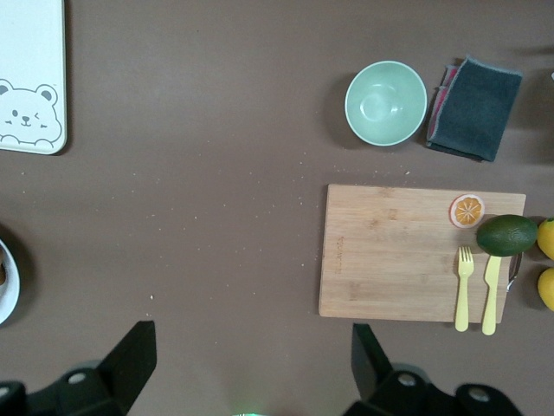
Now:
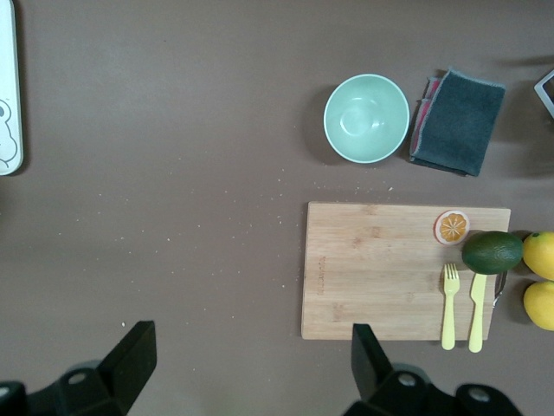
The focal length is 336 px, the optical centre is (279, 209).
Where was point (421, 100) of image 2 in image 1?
[439, 87]
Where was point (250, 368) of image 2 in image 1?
[269, 343]
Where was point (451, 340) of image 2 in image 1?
[464, 322]
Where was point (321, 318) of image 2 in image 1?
[338, 296]
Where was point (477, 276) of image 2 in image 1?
[491, 259]
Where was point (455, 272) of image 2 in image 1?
[470, 255]
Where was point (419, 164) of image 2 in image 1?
[435, 149]
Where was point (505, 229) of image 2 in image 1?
[520, 213]
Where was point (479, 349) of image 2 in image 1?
[492, 332]
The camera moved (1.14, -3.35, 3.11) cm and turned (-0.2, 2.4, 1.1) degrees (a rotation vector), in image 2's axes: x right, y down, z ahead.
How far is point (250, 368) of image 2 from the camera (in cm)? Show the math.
In image 1: (269, 343)
Lens distortion: small
With the camera's turn undone = (269, 343) rotated by (0.2, -2.4, -1.1) degrees = (257, 342)
Parallax in y = 342 - 368 = -26 px
Pixels from centre = 342 - 209 = 133 px
Depth = (focal length · move down - pixels from centre · move ahead) / parallax = (336 · (-3.35) - 133 · 3.11) / (-26) = (-1125.6 - 413.63) / (-26) = -1539.23 / (-26) = 59.2 cm
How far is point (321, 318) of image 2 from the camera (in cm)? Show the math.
In image 1: (338, 296)
Lens distortion: small
With the camera's turn undone = (338, 296) rotated by (0.2, -2.4, -1.1) degrees = (325, 293)
Parallax in y = 293 - 318 = -25 px
Pixels from centre = 293 - 209 = 84 px
Depth = (focal length · move down - pixels from centre · move ahead) / parallax = (336 · (-3.35) - 84 · 3.11) / (-25) = (-1125.6 - 261.24) / (-25) = -1386.84 / (-25) = 55.5 cm
